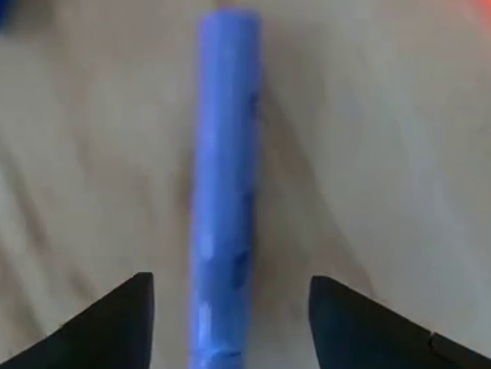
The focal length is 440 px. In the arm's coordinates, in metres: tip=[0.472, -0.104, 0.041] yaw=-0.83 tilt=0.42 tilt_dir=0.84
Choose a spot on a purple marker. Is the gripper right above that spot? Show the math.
Purple marker: pixel (222, 217)
Spot straight below the gripper: (240, 296)
Offset right in the picture ≈ -0.004 m
Offset up in the picture ≈ 0.020 m
Picture right, in the arm's axes = (cos(yaw), sin(yaw)) = (cos(-0.83), sin(-0.83)) = (0.675, -0.738)
Picture up, in the arm's axes = (-sin(yaw), cos(yaw)) = (0.738, 0.675)
Move = offset right · picture right + offset up · picture up = -0.004 · (0.675, -0.738) + 0.020 · (0.738, 0.675) = (0.012, 0.016) m
Goal = tip + move = (0.472, -0.104) + (0.012, 0.016) = (0.484, -0.088) m
Distance to move = √(0.012² + 0.016²) = 0.02000 m
Lined up (within 0.02 m)? 0.02000 ≥ 0.02, so no
